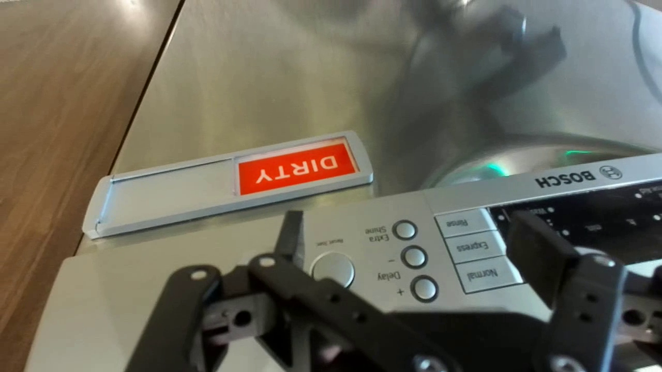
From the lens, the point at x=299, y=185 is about 234 mm away.
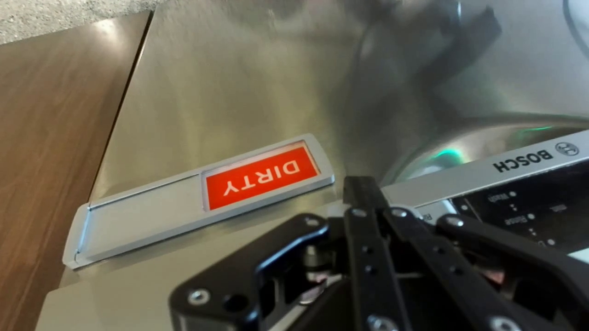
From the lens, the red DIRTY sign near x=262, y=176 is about 231 mm away.
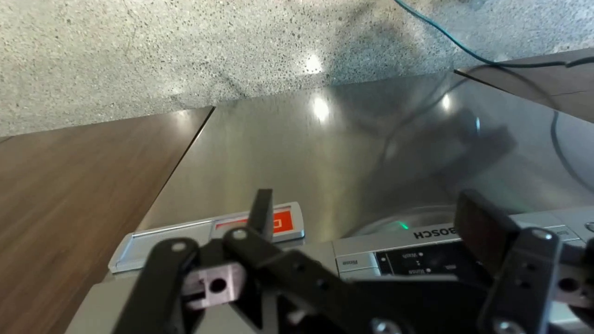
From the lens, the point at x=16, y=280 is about 332 mm away.
